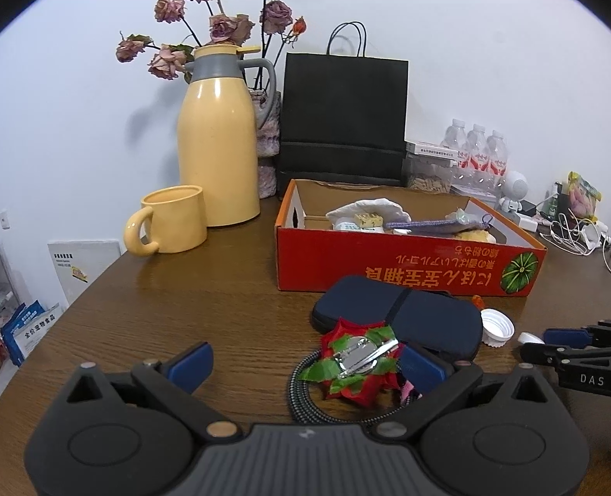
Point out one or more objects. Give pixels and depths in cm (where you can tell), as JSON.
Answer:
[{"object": "navy zip case", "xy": [400, 310], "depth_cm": 21.9}, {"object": "coiled braided cable", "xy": [303, 389]}, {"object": "red cardboard box", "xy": [404, 264], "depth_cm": 28.3}, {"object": "red-and-green flower hair clip", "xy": [362, 362], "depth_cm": 17.4}, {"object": "yellow thermos", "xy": [218, 141], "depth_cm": 42.0}]

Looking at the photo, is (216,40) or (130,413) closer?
(130,413)

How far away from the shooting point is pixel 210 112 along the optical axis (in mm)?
400

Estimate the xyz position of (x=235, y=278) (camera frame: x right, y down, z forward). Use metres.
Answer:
(-0.082, 0.034, 0.329)

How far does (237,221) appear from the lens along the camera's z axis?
479mm

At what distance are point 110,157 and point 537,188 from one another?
131.2cm

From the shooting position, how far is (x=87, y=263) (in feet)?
2.785

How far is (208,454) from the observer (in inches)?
1.80

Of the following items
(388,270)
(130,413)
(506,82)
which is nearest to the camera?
(130,413)

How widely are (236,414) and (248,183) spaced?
38.8 centimetres

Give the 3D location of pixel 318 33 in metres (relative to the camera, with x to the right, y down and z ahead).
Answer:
(0.029, -0.529, 0.561)

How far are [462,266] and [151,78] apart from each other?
837 mm

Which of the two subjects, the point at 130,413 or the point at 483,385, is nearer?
the point at 130,413

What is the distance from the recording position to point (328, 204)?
0.495 m

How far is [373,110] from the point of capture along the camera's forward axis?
53.8cm

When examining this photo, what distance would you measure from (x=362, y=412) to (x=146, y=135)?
2.708ft

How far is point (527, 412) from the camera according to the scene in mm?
49

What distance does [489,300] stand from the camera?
11.55 inches
